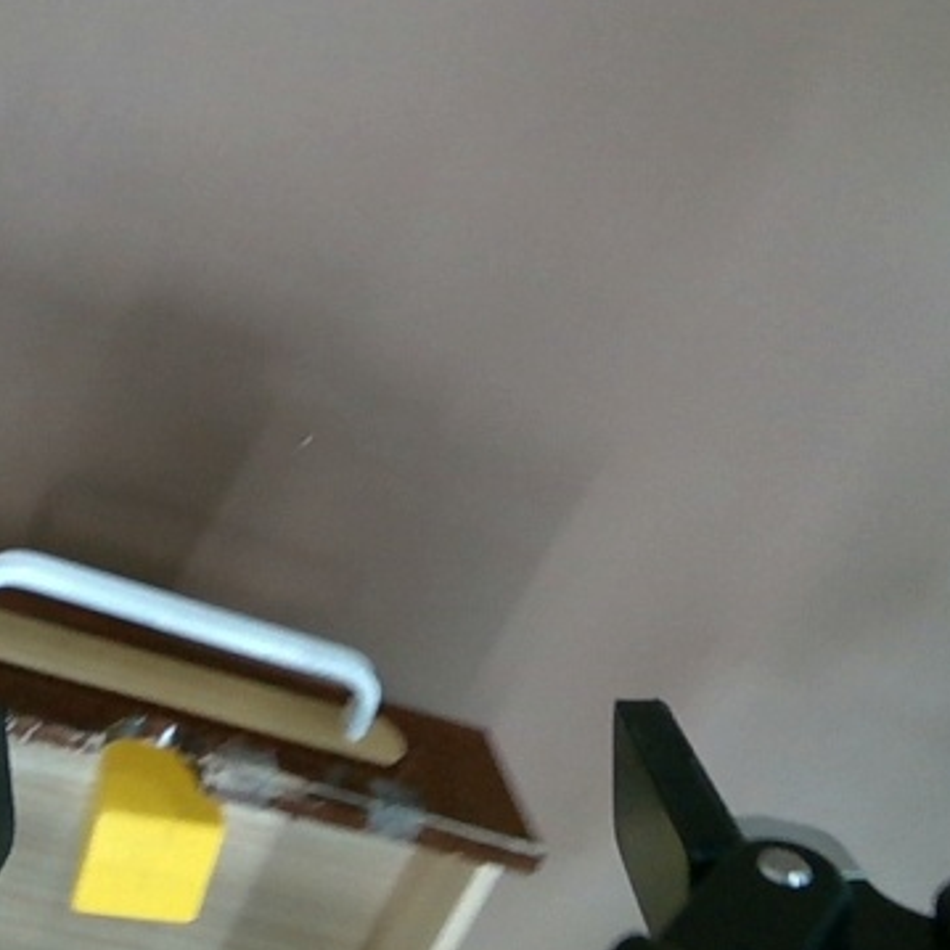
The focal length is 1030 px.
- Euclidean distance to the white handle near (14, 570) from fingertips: 23 centimeters.
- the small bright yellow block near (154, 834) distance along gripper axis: 21 centimeters.
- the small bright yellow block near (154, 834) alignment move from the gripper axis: 7 centimeters left, 15 centimeters down.
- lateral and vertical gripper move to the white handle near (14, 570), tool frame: 12 centimeters left, 4 centimeters down.
